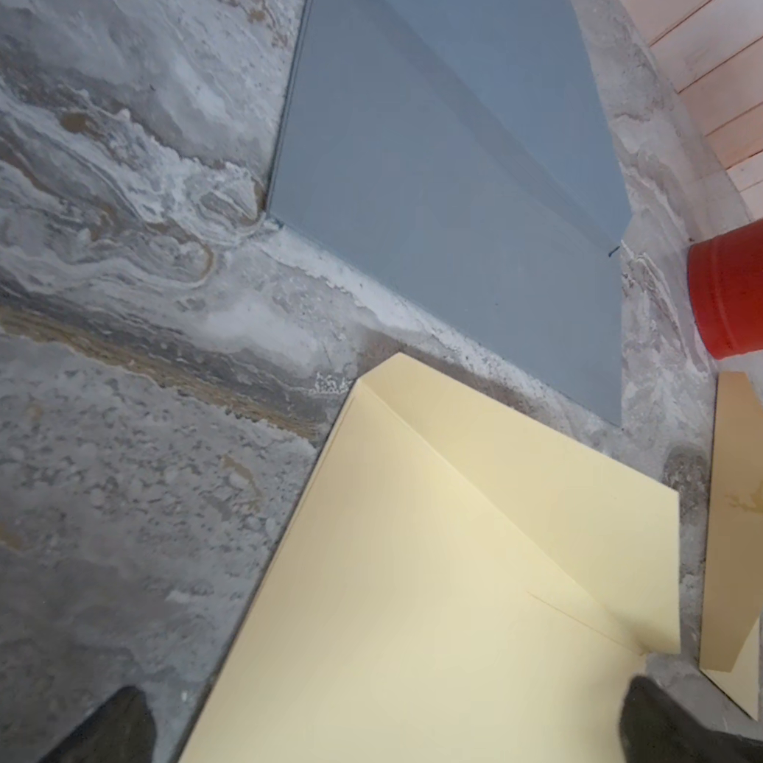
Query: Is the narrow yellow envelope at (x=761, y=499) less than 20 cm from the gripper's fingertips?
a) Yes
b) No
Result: b) No
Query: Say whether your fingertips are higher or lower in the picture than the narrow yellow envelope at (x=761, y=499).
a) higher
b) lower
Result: b) lower
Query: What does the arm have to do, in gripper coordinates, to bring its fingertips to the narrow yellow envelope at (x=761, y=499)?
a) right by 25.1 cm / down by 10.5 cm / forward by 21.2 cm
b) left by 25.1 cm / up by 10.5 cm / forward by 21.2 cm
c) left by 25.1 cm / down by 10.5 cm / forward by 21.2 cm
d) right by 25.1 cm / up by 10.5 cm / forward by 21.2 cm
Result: a) right by 25.1 cm / down by 10.5 cm / forward by 21.2 cm
